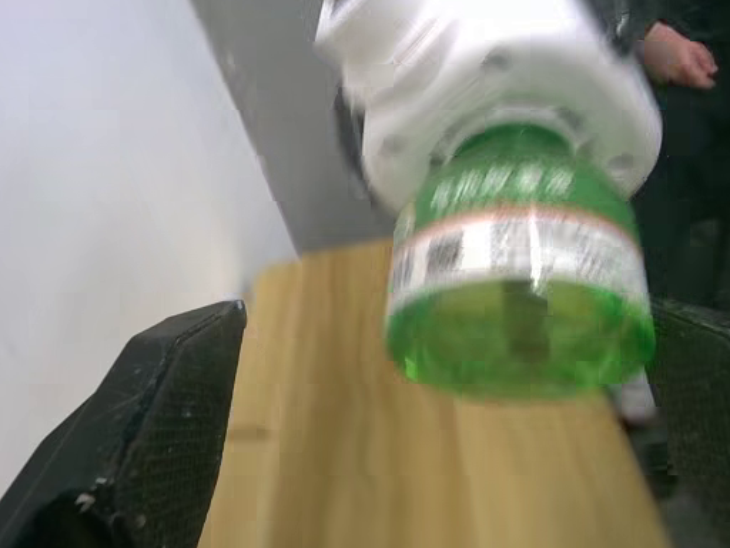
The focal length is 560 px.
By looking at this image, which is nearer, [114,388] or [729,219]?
[114,388]

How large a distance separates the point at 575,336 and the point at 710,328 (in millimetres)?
18

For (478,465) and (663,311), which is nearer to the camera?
(663,311)

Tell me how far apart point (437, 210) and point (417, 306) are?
0.016 metres

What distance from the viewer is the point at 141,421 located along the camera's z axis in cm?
6.5

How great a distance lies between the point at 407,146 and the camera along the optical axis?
3.94 inches

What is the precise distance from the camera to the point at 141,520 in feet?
0.209

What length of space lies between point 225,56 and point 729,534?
0.763 metres

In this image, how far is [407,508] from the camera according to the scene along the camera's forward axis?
15.15 inches

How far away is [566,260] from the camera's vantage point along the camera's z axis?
7.5cm

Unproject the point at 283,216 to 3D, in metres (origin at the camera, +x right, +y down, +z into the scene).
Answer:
(-0.119, -0.085, 0.828)

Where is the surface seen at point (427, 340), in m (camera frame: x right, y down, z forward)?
(0.010, 0.010, 0.085)

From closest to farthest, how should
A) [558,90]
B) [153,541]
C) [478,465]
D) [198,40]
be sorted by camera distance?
[153,541] → [558,90] → [478,465] → [198,40]

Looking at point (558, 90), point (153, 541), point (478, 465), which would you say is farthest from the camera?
point (478, 465)

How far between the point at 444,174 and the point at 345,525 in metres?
0.356

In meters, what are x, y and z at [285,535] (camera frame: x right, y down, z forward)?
(-0.056, 0.186, 0.401)

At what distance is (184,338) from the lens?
80 millimetres

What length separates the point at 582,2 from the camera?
91 millimetres

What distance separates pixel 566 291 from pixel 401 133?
4.1cm

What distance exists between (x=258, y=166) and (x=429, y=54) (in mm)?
715

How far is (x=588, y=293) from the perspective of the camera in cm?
7.6

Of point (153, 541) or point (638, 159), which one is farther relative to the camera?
point (638, 159)

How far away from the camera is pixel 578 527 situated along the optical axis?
0.337 m
